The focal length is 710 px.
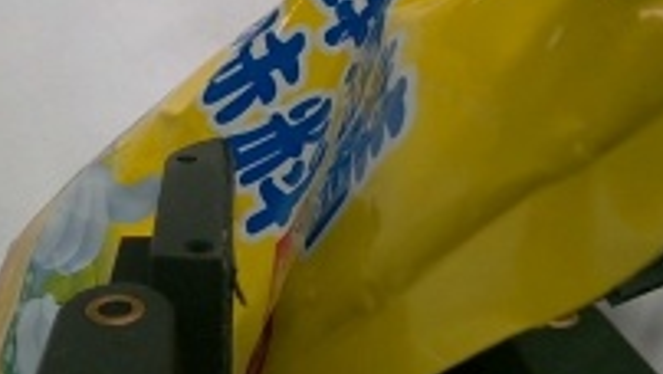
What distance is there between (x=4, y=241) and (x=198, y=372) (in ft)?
0.481

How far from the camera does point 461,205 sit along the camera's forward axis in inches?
2.93

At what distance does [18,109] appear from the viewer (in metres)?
0.225

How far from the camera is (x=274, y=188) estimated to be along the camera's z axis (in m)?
0.110

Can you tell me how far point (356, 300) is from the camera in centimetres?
7.9

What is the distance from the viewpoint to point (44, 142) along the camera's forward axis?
0.740 ft

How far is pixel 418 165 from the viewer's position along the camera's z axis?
0.259ft

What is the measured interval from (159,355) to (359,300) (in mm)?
24

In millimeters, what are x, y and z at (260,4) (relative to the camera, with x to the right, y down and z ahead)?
(-33, -83, 326)

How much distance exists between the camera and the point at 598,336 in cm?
7.5

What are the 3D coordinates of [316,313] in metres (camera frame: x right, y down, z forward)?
(-0.002, 0.015, 0.083)

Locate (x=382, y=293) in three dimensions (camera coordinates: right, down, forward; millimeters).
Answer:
(5, 11, 77)

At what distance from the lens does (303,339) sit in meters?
0.083

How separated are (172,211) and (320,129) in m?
0.032

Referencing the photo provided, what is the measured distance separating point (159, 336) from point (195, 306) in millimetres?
12

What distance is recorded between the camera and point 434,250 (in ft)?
0.247
